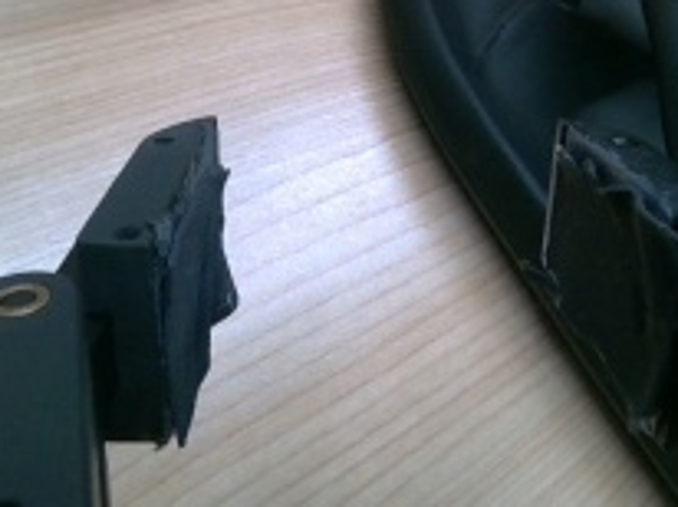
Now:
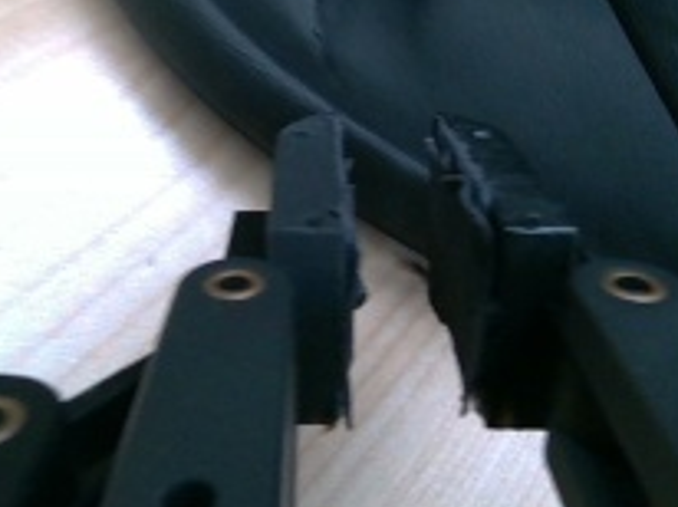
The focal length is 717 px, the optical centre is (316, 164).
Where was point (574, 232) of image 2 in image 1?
on the gripper
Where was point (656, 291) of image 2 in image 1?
on the gripper
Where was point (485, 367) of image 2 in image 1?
on the gripper
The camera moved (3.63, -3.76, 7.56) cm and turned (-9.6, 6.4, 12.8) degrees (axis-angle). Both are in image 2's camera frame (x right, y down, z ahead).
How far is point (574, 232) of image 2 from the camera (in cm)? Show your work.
In image 1: it moves with the camera, so can't triangulate
Depth ≈ 7.4 cm
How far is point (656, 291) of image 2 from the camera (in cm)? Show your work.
In image 1: it moves with the camera, so can't triangulate
Depth ≈ 7.1 cm
